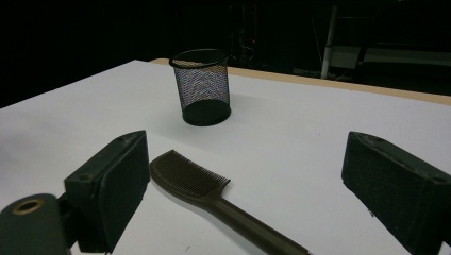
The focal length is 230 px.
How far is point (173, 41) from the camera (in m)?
1.469
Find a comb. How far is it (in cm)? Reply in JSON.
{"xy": [189, 182], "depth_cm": 25.8}
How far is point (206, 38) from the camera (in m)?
1.722
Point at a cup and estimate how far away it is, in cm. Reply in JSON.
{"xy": [204, 75], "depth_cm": 32.1}
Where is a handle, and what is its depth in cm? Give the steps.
Location: (257, 232)
Edge pixels: (251, 241), (263, 223)
Size in the image = √((263 − 251)² + (241 − 223)²) = 22 px
True size ≈ 1.7 cm
Depth = focal length × true size / size in the image = 230 × 1.7 / 22 = 17.8 cm
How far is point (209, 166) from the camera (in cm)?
28.9
